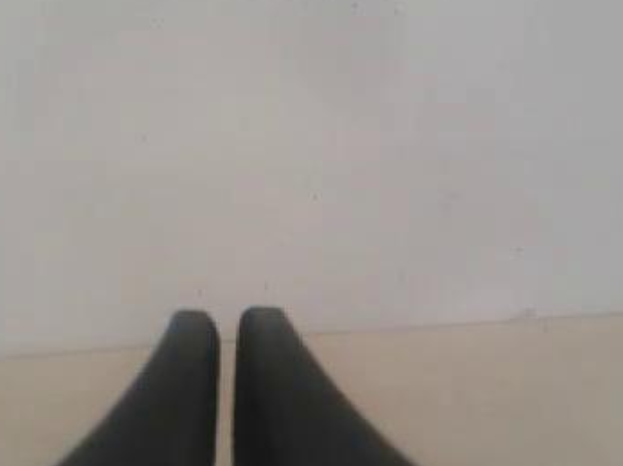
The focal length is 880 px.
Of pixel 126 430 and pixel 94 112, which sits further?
pixel 94 112

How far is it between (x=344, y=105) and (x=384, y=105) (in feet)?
0.098

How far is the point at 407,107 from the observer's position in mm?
662

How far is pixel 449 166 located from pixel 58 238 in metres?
0.300

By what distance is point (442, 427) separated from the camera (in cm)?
60.1

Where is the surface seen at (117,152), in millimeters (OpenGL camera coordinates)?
(-141, 59, -634)

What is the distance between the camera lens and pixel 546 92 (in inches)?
26.67

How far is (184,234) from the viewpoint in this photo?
2.187 ft

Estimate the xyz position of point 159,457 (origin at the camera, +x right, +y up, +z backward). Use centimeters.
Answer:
(-1.3, -2.0, -7.8)

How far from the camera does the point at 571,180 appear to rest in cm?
70.8

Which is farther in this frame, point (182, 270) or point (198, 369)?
point (182, 270)

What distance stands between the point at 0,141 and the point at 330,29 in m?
0.249

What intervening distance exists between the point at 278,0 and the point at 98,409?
31.5 centimetres

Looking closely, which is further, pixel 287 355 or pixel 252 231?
pixel 252 231

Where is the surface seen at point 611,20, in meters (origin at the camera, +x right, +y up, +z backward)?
(0.218, 0.156, -0.666)

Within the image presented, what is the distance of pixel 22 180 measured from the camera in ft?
2.066

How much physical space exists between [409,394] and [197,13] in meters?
0.305

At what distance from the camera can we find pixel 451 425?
0.603 metres

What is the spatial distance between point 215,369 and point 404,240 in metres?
0.611

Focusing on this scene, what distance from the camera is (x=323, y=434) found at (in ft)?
0.279

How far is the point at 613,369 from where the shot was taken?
0.667 m
